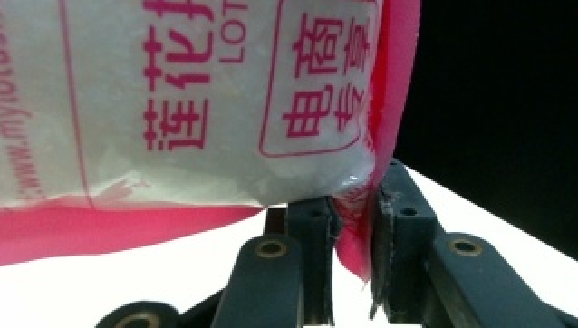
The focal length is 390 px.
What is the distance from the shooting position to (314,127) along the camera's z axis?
7.5cm

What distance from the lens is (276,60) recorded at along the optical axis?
0.217 ft

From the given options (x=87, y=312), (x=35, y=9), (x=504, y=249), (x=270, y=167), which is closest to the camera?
(x=35, y=9)

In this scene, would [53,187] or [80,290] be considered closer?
[53,187]

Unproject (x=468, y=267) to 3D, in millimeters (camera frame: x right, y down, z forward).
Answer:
(30, 17, 64)

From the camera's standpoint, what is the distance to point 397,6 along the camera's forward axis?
0.071m

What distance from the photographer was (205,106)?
6.8 cm

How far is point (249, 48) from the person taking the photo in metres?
0.064

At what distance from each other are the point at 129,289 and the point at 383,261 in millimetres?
149

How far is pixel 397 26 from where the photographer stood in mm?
73

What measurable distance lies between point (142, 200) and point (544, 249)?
0.294 m

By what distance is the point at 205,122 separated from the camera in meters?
0.070

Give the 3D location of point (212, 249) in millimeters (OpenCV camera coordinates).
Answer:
(-42, 47, 222)

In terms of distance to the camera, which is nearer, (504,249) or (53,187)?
(53,187)

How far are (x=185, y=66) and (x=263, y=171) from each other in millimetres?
26

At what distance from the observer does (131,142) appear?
7.0cm

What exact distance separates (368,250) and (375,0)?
0.054 meters

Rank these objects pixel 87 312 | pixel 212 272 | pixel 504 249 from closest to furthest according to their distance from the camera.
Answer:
1. pixel 87 312
2. pixel 212 272
3. pixel 504 249

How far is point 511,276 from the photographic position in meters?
0.061

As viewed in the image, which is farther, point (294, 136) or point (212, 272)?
point (212, 272)

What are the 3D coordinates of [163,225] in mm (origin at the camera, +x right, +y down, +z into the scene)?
(-28, 14, 91)
